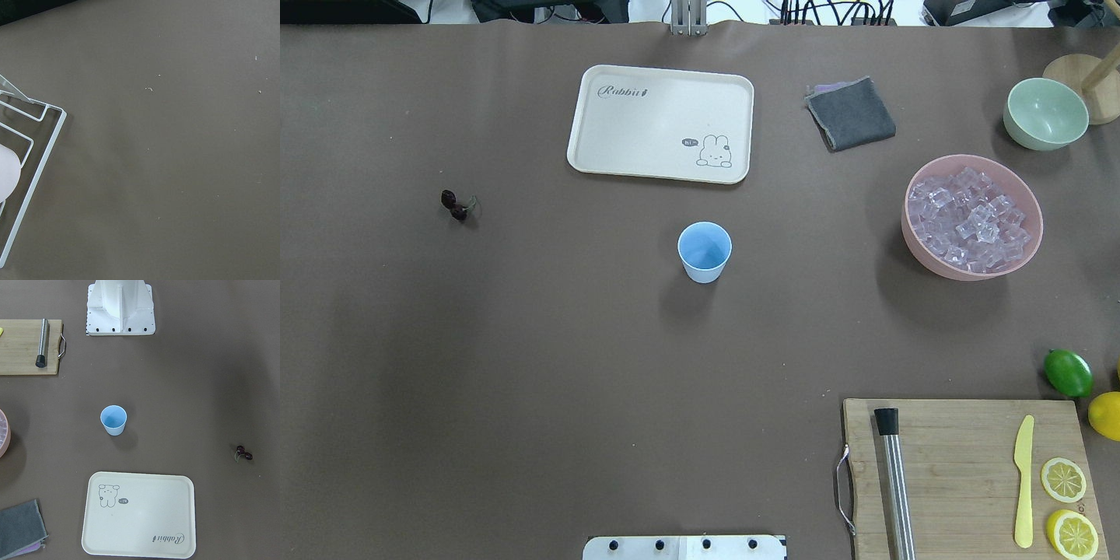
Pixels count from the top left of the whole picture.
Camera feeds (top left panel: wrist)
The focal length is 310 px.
Question: What's the 3D distance the spot at pixel column 264, row 82 to the bottle rack at column 34, row 185?
(a) 36 centimeters
(b) 54 centimeters
Answer: a

Question: What's the 3D distance the spot at pixel column 253, row 144 to the spot at pixel column 30, row 206?
(a) 95 centimeters
(b) 32 centimeters
(c) 55 centimeters
(d) 19 centimeters
Answer: b

Question: What's the 3D distance the spot at pixel column 29, row 214 to the spot at pixel column 35, row 165?
(a) 3 centimeters
(b) 7 centimeters
(c) 4 centimeters
Answer: b

Question: What's the 3D distance the spot at pixel column 92, row 109 to the spot at pixel column 173, row 113?
(a) 5 centimeters
(b) 8 centimeters
(c) 12 centimeters
(d) 3 centimeters
Answer: c

Question: Estimate depth: the bottle rack at column 34, row 185.
(a) 22 centimeters
(b) 44 centimeters
Answer: b

